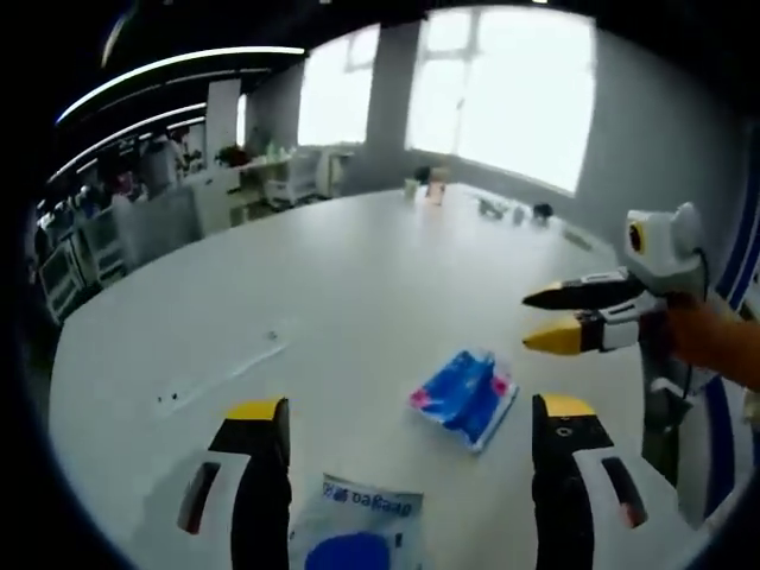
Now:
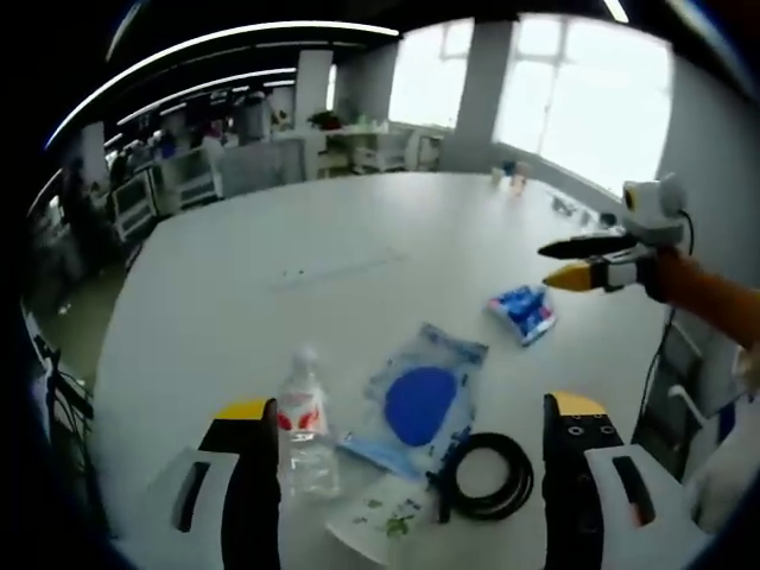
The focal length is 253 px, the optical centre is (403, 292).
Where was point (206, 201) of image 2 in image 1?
[118, 271]
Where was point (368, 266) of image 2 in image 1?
[247, 375]
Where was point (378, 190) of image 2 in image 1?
[268, 239]
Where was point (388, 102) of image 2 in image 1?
[297, 125]
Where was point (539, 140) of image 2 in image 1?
[454, 140]
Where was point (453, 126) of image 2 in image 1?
[362, 140]
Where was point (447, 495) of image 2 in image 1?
out of view
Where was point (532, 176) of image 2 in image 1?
[451, 180]
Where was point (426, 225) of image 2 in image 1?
[322, 282]
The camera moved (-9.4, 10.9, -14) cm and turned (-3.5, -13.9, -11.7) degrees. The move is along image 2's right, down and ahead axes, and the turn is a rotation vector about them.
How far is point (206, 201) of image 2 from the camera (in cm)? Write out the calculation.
Same point in image 1: (118, 271)
Lens distortion: too large to triangulate
Depth by eye ~ 159.9 cm
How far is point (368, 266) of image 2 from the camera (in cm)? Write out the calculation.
Same point in image 1: (247, 375)
Lens distortion: too large to triangulate
Depth by eye ~ 48.9 cm
